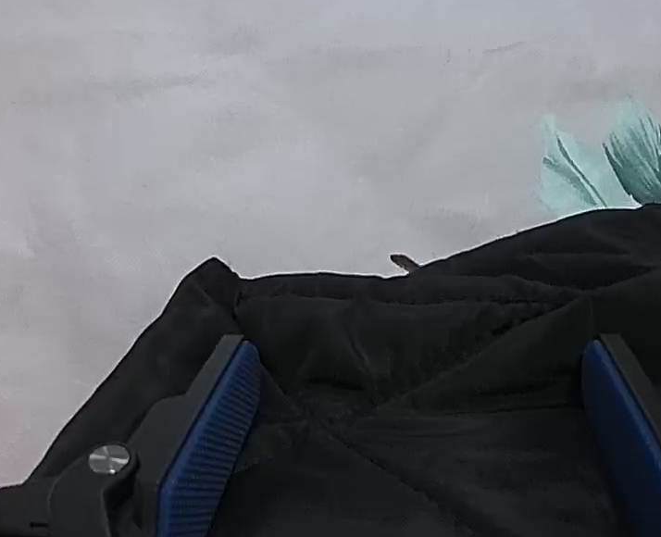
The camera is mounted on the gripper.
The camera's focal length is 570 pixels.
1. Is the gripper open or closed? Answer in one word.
Open
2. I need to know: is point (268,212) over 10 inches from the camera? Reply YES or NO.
NO
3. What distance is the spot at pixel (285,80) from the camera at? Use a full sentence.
In this image, the depth of the spot at pixel (285,80) is roughly 8.2 inches.
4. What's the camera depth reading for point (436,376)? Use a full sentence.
Point (436,376) lies at roughly 5.1 inches from the camera.
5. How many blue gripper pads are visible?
There are two blue gripper pads.
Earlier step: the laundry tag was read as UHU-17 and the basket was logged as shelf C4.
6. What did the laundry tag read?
UHU-17
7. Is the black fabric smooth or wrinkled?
Wrinkled
